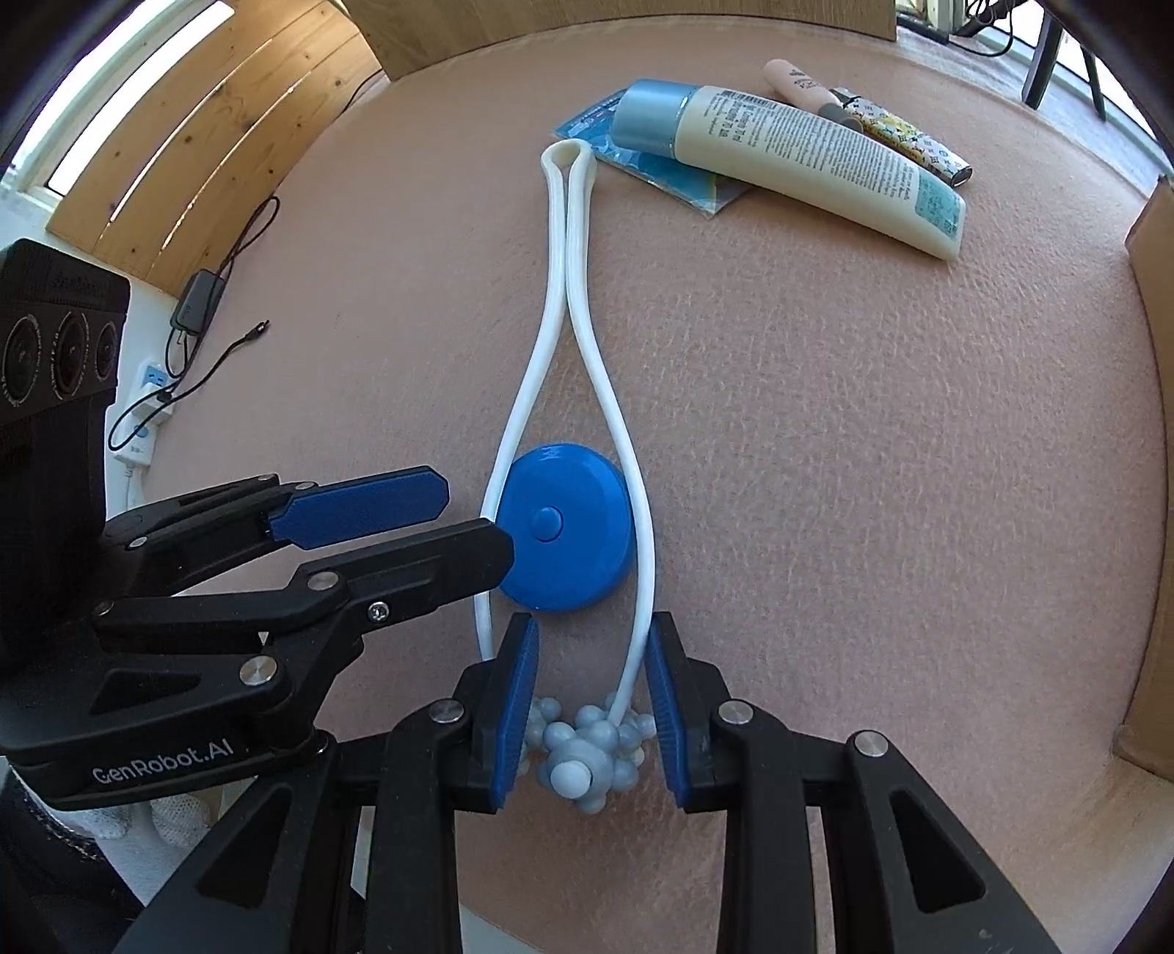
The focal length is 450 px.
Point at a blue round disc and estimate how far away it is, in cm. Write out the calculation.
Position in the image: (564, 511)
Opposite edges: (559, 444), (571, 609)
Apparent span = sqrt((571 - 559)^2 + (609 - 444)^2) = 165 px
Physical span ≈ 4.7 cm
Distance = focal length * physical span / apparent span = 450 * 4.7 / 165 = 12.8 cm
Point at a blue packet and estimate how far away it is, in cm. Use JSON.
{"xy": [706, 190], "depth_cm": 14.3}
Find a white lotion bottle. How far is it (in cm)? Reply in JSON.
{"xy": [768, 144], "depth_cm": 11.1}
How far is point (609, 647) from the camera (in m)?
0.129
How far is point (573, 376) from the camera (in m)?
0.150
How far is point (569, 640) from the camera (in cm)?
13.3
